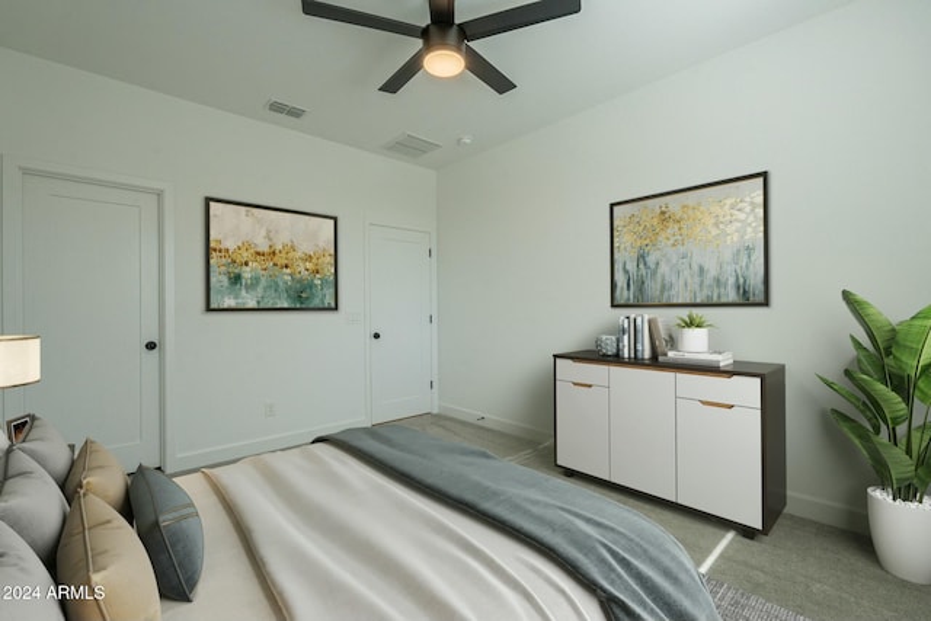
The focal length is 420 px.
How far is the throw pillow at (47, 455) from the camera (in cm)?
126.6
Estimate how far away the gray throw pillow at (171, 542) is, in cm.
101.1
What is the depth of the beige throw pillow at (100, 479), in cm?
120.8
